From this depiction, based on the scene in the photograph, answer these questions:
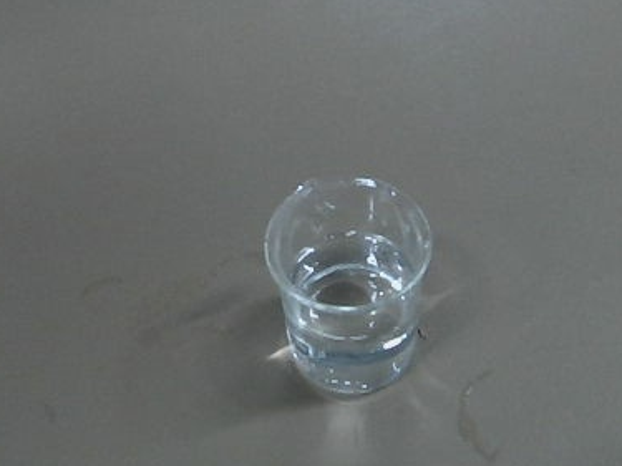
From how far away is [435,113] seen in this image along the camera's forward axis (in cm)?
33.8

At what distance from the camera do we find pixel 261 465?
0.25m

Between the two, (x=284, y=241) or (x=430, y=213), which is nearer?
(x=284, y=241)

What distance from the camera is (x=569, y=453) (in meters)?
0.25

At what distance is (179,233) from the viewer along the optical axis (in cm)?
31.0

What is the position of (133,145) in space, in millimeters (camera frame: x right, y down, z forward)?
(-78, -39, 341)

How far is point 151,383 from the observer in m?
0.27

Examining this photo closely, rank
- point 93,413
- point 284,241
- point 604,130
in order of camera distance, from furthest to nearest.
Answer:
point 604,130 > point 93,413 > point 284,241

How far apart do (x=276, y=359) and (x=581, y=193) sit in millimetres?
140

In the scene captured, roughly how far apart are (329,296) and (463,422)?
63 millimetres

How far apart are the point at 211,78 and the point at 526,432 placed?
21.3 centimetres

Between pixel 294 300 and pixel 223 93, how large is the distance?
15.4 cm

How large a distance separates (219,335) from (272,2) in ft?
0.63

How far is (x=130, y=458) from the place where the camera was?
256mm

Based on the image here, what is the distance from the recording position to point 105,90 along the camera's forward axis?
1.189 feet

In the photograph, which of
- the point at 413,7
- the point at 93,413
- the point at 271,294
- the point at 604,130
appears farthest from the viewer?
the point at 413,7

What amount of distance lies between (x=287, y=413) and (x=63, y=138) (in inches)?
6.65

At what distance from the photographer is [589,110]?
33.3 centimetres

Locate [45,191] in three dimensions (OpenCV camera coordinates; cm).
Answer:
(-11.3, -1.8, 32.8)

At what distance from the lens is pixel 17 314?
29.3 cm

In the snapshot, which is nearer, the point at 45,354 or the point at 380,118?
the point at 45,354

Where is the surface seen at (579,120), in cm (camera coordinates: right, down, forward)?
(11.6, -4.9, 33.0)

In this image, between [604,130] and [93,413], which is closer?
[93,413]
